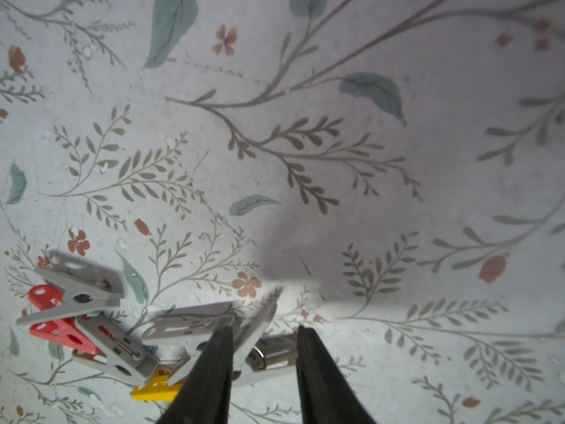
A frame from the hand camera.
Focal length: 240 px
Estimate depth: the point at <163, 84>.
10.2 cm

Let me check the distance from the point at <163, 84> to the grey clothespin @ <254, 335>.
11.7 cm

By what amount is the point at <178, 274> deeper than the point at <434, 164>?
3.1 cm

Is the grey clothespin @ <254, 335> at less than 20 cm from the camera?
Yep

Can you tell how far the point at <499, 254> is from the camera?
9.8 cm

Report the depth value at the point at <85, 323>.
13.3 cm

Camera distance of the point at <224, 247>?
11.6 cm

Is the point at <220, 176> out past 20 cm from the camera?
Nope

